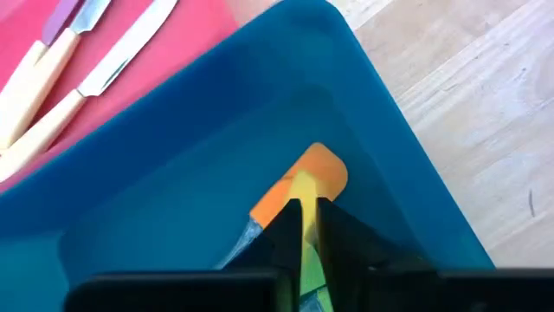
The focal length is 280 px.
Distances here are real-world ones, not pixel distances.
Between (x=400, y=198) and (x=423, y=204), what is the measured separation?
1.3 centimetres

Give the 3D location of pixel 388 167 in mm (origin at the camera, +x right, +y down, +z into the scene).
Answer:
(62, 5, 160)

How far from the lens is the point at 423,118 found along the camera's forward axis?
15.7 centimetres

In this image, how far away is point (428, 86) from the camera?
6.20 inches

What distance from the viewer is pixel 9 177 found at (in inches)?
7.90

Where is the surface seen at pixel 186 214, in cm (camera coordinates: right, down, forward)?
(-6.1, 3.7, 18.5)

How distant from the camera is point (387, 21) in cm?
16.4

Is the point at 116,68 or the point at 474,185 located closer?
the point at 474,185

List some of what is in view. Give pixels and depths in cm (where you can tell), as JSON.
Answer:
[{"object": "orange spatula", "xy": [322, 166], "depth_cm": 16.3}, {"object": "small yellow spatula", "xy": [302, 192]}]

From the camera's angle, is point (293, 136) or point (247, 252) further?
point (293, 136)

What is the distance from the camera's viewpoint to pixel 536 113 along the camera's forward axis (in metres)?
0.145

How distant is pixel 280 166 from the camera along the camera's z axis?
0.569 feet

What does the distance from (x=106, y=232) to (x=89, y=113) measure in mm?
89

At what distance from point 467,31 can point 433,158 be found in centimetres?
7.3

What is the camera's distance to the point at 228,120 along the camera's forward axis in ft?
0.589

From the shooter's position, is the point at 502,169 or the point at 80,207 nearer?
the point at 502,169

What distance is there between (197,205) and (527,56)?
0.207m

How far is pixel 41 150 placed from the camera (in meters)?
0.203
